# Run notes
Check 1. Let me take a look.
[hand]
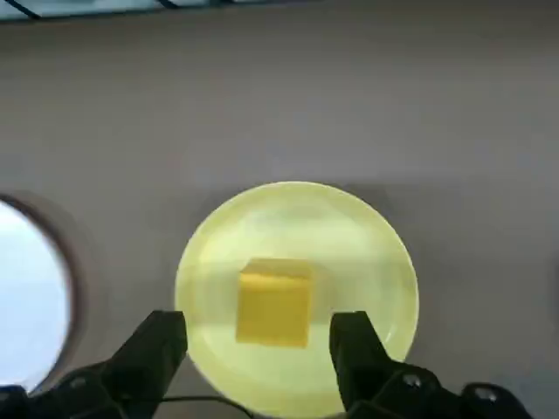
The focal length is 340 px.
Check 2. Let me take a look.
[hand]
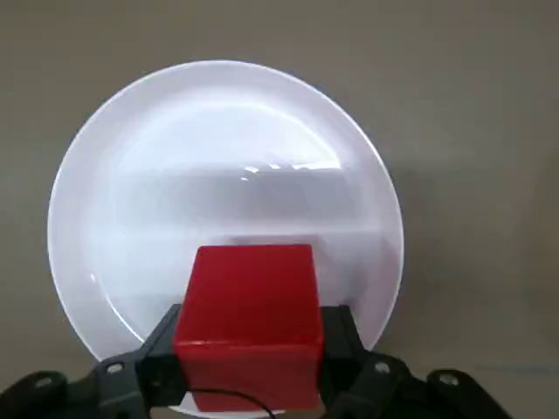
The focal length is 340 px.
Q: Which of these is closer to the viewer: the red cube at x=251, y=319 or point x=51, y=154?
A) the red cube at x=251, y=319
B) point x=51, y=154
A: A
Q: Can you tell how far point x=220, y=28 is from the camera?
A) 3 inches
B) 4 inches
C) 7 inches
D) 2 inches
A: C
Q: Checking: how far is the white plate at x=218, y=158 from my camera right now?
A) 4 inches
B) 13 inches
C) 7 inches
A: C
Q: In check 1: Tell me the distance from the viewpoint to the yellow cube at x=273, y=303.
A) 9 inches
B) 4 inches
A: A
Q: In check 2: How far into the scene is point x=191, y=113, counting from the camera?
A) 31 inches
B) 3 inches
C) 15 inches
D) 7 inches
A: D
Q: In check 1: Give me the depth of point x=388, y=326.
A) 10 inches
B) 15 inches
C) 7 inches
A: A
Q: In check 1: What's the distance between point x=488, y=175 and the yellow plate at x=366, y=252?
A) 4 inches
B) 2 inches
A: A
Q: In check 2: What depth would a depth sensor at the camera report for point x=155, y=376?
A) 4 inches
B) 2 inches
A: A
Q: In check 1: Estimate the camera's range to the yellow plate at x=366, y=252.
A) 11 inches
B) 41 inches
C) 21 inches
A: A
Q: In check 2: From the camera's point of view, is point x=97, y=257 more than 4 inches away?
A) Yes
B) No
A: A
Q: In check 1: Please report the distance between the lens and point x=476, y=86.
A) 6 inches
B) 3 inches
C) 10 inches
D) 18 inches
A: C
